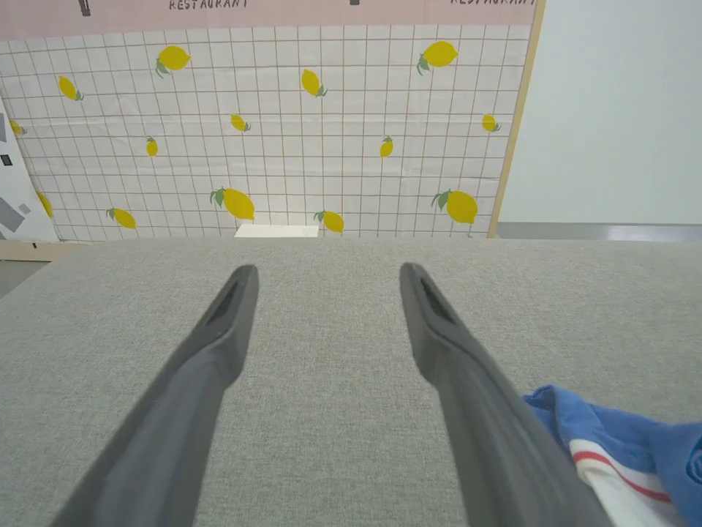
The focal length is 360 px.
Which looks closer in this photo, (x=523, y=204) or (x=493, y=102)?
(x=493, y=102)

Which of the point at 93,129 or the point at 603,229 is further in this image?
the point at 603,229

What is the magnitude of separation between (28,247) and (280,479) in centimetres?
133.4

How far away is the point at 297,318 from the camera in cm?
31.4

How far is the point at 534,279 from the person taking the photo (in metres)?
0.385

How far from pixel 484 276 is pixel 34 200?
48.90 inches

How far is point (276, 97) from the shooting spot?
839 millimetres

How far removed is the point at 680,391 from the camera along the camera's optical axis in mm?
261

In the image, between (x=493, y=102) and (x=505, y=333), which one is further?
(x=493, y=102)

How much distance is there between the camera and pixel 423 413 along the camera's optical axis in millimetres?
237

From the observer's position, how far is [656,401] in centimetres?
25.3

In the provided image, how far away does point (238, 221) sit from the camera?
101.1cm

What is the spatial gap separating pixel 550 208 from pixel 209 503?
1.272 m

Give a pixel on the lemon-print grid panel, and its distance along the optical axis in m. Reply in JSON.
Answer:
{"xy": [287, 146], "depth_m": 0.901}

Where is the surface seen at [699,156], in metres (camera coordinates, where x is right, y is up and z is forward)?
(1.035, 0.319, 1.112)

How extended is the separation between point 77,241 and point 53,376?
101.2 centimetres

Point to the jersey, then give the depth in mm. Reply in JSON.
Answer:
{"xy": [689, 454], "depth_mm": 189}

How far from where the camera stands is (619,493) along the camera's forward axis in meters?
0.203

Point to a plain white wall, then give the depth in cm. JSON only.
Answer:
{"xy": [653, 110], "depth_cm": 103.9}

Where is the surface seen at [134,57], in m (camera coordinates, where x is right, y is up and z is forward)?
(-0.511, 0.489, 0.773)
